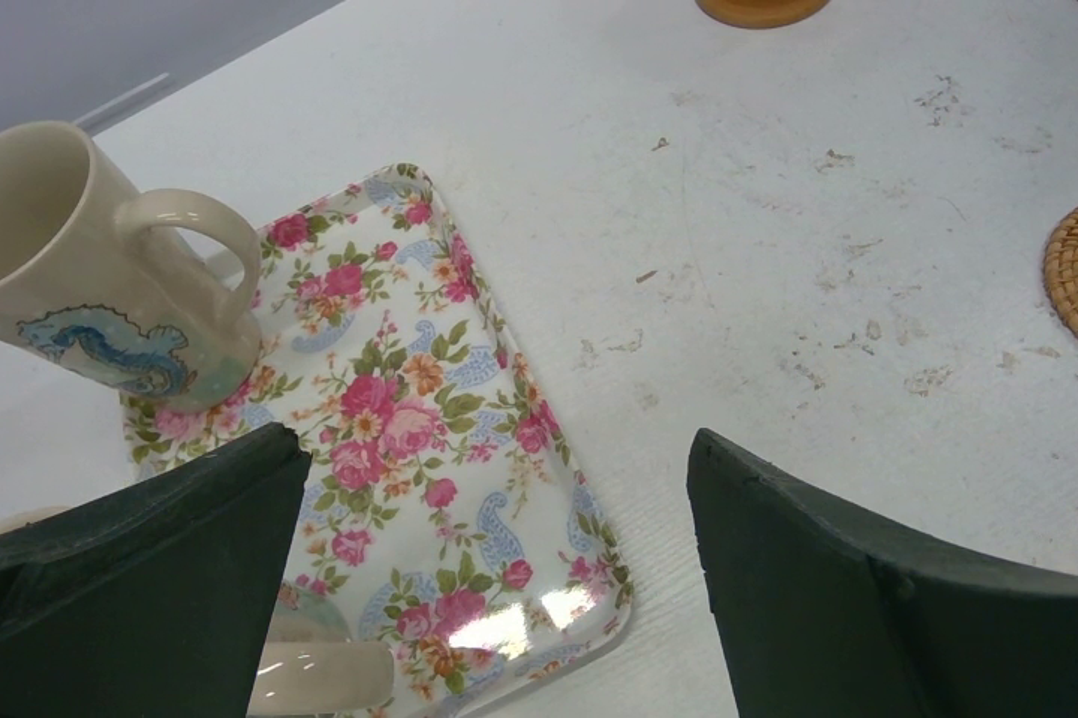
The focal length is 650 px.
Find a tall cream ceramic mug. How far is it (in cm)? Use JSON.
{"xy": [0, 247], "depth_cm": 29.4}
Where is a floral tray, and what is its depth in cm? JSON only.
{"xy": [455, 546], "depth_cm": 30.2}
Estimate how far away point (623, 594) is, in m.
0.274
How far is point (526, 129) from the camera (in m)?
0.409
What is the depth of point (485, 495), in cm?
31.0
